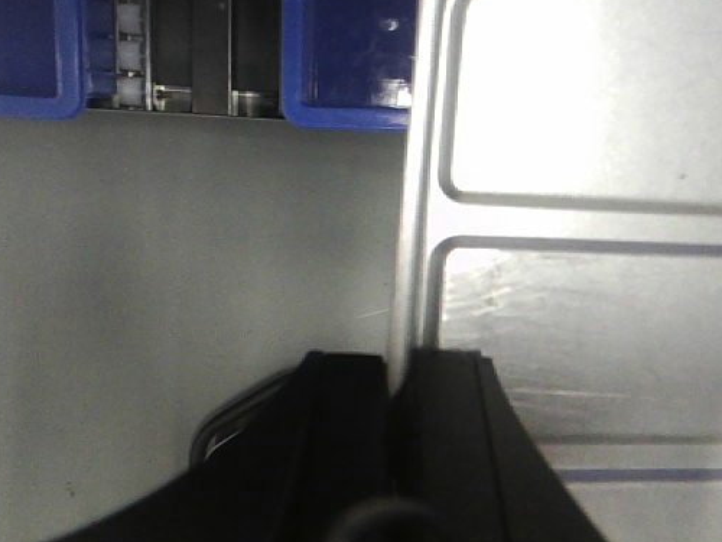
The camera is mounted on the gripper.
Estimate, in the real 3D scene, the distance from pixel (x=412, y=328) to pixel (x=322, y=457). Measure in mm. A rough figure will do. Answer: 41 mm
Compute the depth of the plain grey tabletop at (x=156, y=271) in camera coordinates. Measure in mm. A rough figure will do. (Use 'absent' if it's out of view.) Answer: 926 mm
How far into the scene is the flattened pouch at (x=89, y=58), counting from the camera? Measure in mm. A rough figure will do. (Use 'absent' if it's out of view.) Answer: absent
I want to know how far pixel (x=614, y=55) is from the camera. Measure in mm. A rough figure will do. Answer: 127 mm
